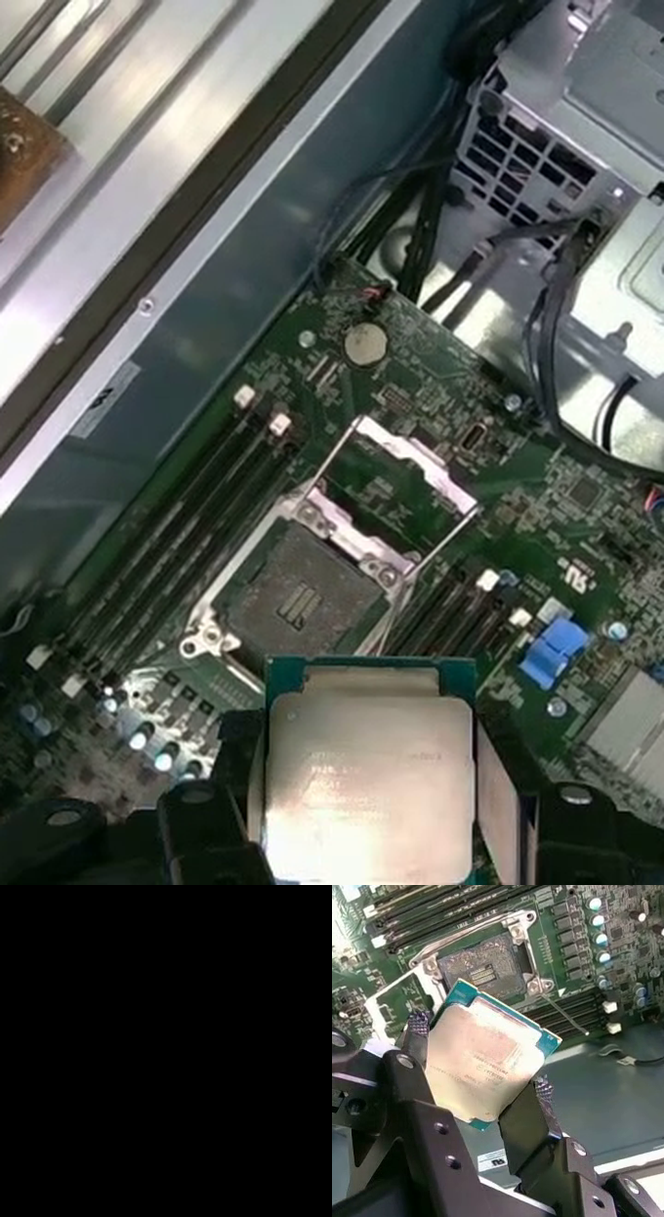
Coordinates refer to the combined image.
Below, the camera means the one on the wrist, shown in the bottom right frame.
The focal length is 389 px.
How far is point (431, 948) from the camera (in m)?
0.298
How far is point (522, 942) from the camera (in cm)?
29.3
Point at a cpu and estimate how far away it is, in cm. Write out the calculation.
Location: (492, 1042)
Edges: (431, 1030), (524, 1087)
Apparent size = √((524 - 431)² + (1087 - 1030)²) = 109 px
Actual size ≈ 4.1 cm
Depth = focal length · actual size / apparent size = 389 · 4.1 / 109 = 14.6 cm
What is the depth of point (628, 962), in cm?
30.2
